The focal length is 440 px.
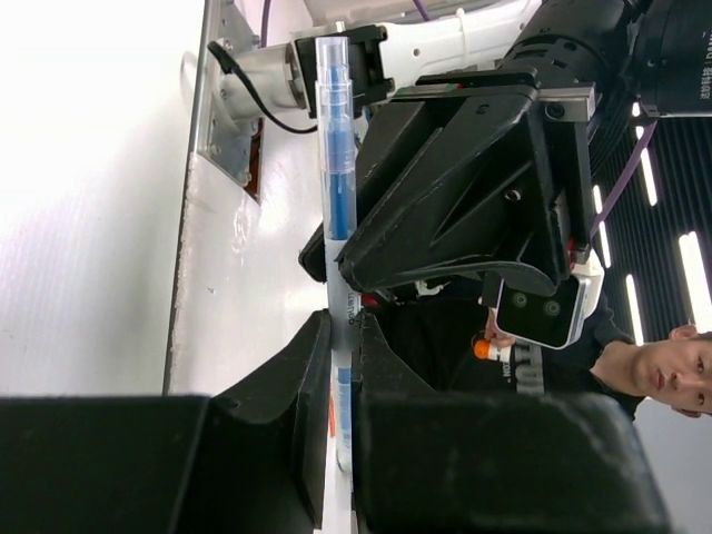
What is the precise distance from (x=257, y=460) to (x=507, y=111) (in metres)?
0.125

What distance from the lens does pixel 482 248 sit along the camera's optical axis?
167mm

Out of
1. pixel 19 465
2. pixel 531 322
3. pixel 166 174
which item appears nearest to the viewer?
pixel 19 465

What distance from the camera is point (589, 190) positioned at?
0.177 metres

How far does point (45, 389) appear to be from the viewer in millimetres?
248

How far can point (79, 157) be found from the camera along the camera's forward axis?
11.10 inches

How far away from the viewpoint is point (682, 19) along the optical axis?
178mm

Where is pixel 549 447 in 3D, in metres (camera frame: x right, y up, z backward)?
(0.013, -0.013, -0.031)

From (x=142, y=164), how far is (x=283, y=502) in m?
0.327

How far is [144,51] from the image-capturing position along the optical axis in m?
0.348

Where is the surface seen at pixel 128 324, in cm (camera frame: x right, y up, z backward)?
(-16.7, -4.1, -31.3)

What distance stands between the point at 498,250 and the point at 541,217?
0.066 feet

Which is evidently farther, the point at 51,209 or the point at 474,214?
the point at 51,209

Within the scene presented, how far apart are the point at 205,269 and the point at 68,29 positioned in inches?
8.03

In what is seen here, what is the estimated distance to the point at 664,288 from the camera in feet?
8.994

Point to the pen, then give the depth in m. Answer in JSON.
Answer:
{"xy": [337, 168], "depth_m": 0.125}

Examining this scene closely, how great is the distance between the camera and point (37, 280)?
9.77 inches

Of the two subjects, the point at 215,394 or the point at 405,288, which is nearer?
the point at 215,394
